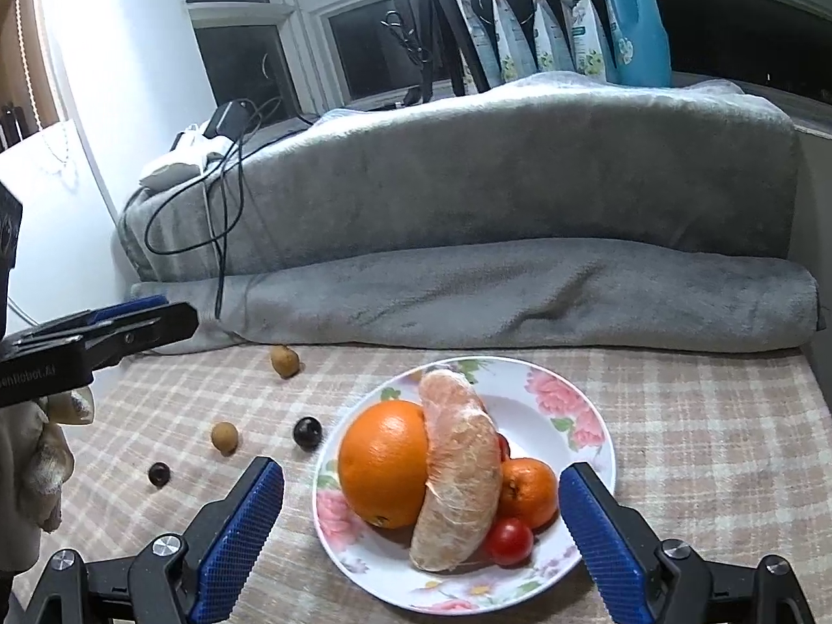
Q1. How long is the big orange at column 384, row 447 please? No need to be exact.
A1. 7 cm

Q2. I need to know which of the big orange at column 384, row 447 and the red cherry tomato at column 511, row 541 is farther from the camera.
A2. the big orange

